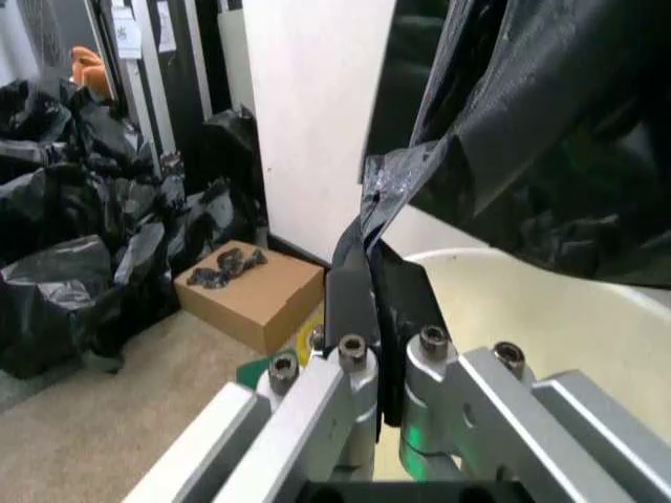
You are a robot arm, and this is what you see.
Estimate the camera's range to pixel (306,401). Tell me briefly. Answer: The distance between the lens and pixel (306,401) is 2.8 in.
Estimate the camera's range to pixel (177,321). Tell me briefly. Answer: The distance between the lens and pixel (177,321) is 29.8 in.
Estimate the camera's range to pixel (126,57). Tell me briefly. Answer: The distance between the lens and pixel (126,57) is 39.5 in.
